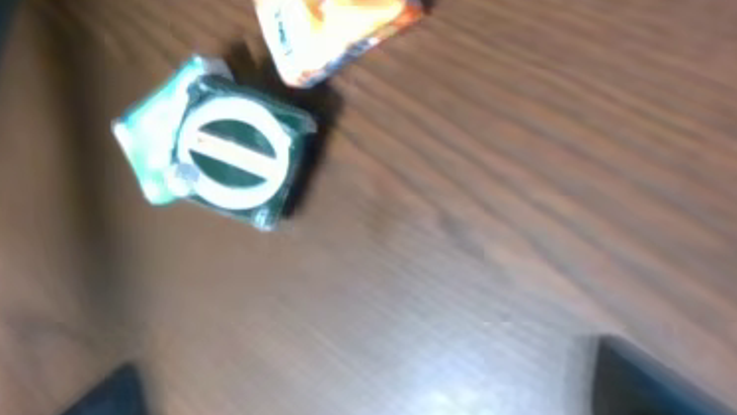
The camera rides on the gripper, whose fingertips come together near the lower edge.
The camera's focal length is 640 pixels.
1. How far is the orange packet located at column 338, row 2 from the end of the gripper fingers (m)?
0.233 m.
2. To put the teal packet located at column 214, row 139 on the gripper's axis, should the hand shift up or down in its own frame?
Down.
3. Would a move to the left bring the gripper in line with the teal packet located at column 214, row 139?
Yep.
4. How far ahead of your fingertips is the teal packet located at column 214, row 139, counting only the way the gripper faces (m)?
0.225 m.
